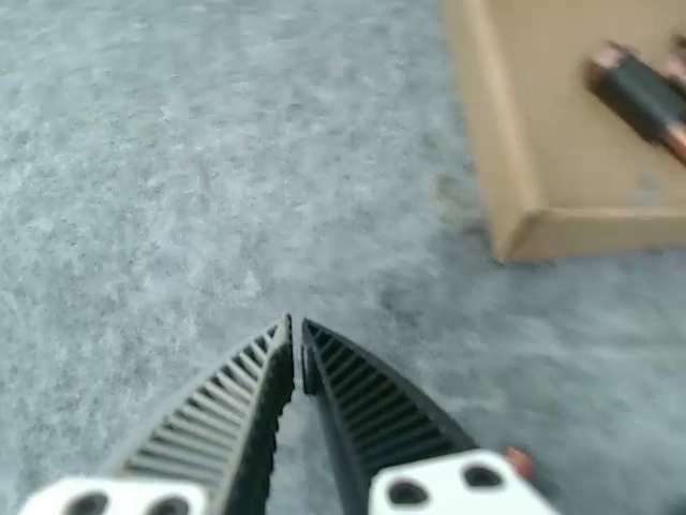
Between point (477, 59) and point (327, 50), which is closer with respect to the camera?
point (477, 59)

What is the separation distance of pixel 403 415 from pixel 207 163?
156mm

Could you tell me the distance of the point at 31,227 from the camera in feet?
0.673

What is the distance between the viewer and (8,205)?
21.1 centimetres

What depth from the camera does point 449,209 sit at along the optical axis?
0.636 ft

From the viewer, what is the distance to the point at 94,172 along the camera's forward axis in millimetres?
214

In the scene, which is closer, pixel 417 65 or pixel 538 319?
pixel 538 319

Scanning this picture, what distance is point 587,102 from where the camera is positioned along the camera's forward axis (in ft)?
0.691

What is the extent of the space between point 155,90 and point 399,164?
0.404ft

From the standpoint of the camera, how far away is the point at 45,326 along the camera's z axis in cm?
18.8

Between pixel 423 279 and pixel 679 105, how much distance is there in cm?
12.1

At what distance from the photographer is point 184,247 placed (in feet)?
0.643

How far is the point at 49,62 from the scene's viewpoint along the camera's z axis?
0.245 metres

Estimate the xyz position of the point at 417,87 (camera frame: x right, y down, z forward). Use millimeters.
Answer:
(34, -79, 221)

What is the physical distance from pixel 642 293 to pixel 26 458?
22.8 centimetres

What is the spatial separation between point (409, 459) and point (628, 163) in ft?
0.561

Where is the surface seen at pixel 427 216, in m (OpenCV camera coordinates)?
(0.034, -0.018, 0.194)

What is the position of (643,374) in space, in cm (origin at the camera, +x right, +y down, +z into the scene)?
(10.2, 3.9, 16.5)

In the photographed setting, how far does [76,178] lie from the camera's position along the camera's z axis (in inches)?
8.42

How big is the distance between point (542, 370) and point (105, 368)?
0.158 meters

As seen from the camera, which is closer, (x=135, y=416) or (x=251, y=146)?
(x=135, y=416)
